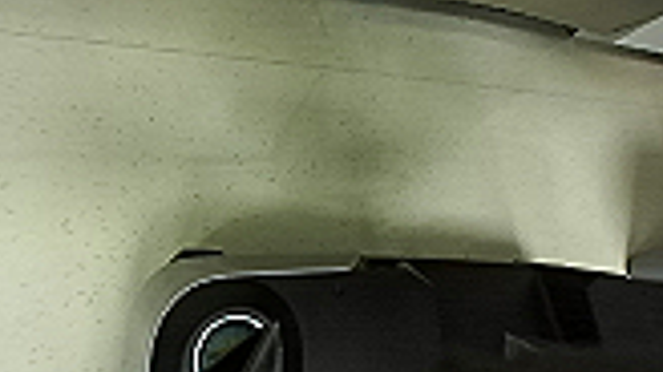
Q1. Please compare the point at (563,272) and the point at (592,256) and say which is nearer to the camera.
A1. The point at (563,272).

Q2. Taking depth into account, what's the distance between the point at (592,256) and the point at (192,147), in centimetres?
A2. 86.5 cm.

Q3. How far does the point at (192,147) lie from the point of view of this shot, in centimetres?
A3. 55.3 cm.

